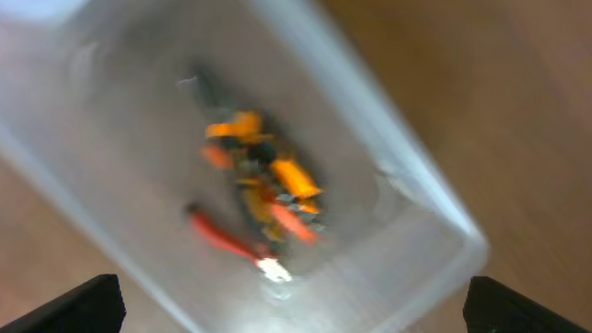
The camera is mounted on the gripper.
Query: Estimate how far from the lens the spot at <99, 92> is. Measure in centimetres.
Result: 29.5 cm
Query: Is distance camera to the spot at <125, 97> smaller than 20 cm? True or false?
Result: False
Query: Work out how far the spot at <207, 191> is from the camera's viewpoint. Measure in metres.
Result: 0.317 m
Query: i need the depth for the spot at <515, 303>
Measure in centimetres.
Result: 7.6 cm
